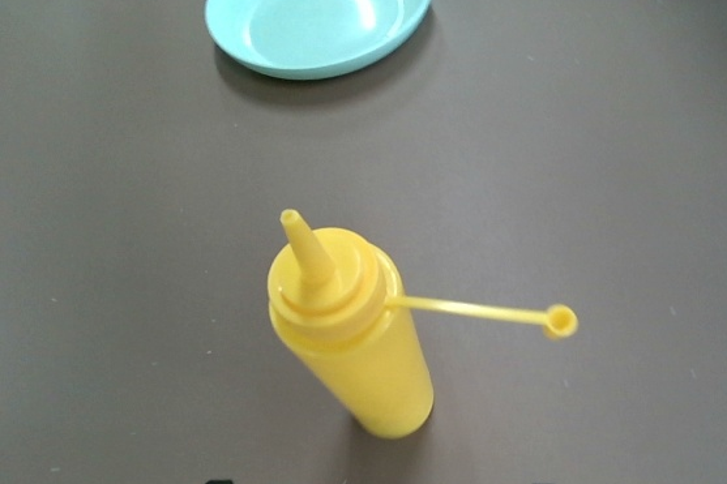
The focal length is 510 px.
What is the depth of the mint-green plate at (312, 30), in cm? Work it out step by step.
True size ~ 16.4 cm
Opposite edges: (212, 38), (407, 38)
Size in pixels = 407 - 212 = 195 px
Distance from the camera = focal length * true size / size in pixels = 510 * 16.4 / 195 = 42.9 cm
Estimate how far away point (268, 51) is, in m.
0.43
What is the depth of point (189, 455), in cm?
29.4
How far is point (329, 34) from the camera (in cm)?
43.3
